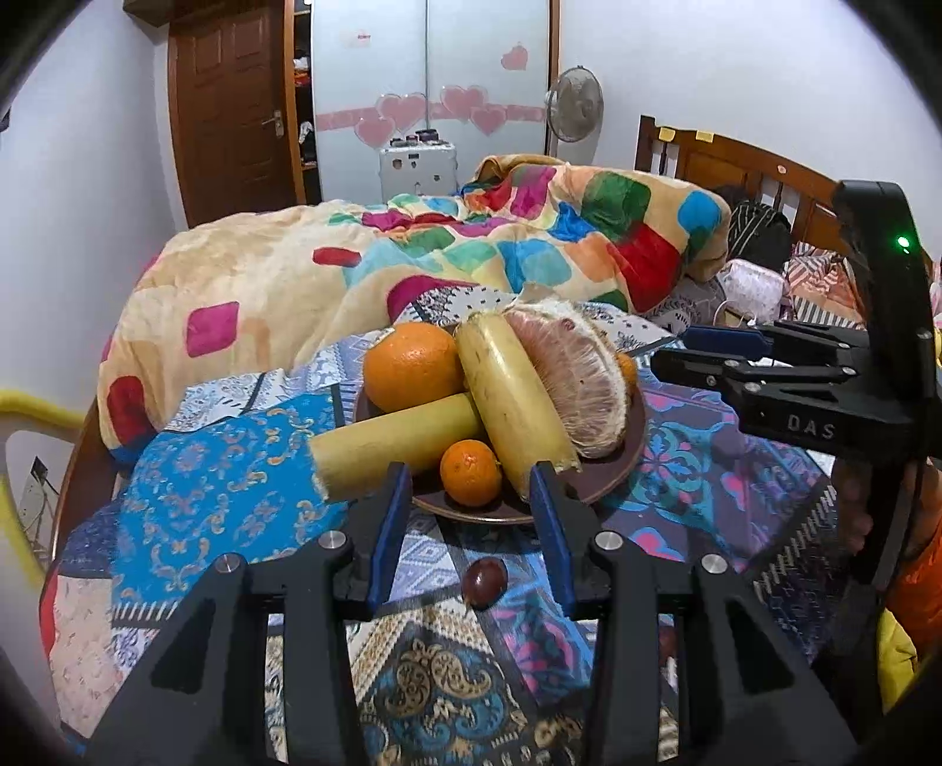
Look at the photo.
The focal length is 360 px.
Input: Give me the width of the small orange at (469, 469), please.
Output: 3 cm
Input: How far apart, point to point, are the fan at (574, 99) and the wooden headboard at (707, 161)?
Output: 71 cm
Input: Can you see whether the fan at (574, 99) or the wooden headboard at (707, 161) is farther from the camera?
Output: the fan
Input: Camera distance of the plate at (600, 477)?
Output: 18 cm
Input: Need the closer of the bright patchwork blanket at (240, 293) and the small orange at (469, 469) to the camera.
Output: the small orange
